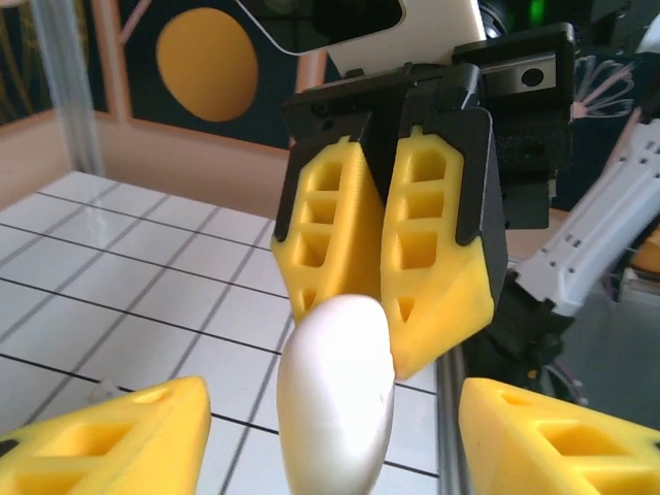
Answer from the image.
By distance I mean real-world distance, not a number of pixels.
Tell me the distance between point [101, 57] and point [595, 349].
About 36.8 inches.
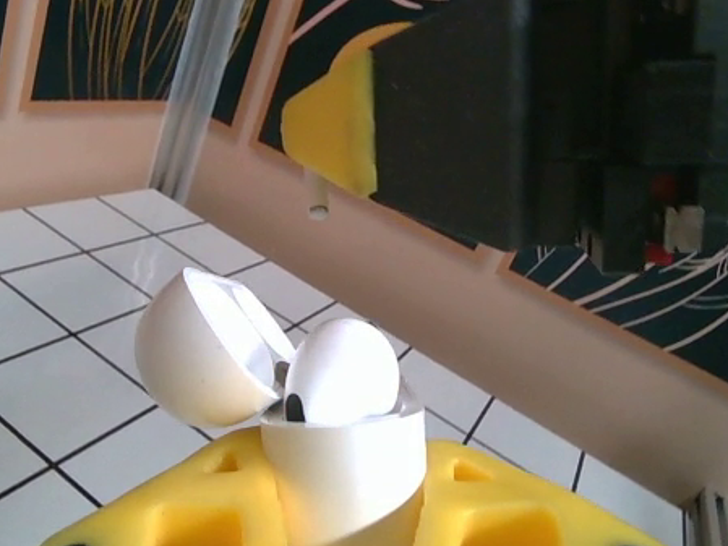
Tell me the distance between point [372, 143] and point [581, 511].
About 3.8 inches.
